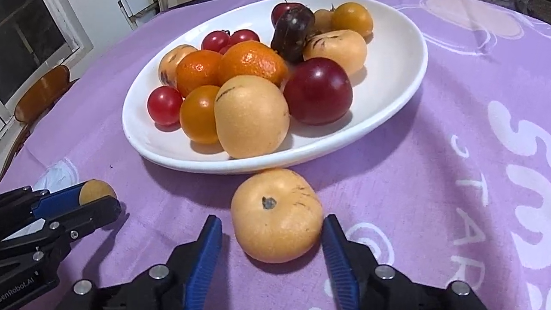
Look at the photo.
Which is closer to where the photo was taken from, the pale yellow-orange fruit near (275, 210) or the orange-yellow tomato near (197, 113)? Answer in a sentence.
When the pale yellow-orange fruit near (275, 210) and the orange-yellow tomato near (197, 113) are compared by distance to the camera, the closer is the pale yellow-orange fruit.
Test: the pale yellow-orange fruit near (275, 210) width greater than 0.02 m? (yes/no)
yes
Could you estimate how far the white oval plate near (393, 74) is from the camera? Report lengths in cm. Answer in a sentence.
The estimated depth of the white oval plate near (393, 74) from the camera is 16 cm.
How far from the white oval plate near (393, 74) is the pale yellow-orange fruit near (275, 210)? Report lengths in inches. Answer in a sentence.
The white oval plate near (393, 74) lies at a distance from the pale yellow-orange fruit near (275, 210) of about 5 in.
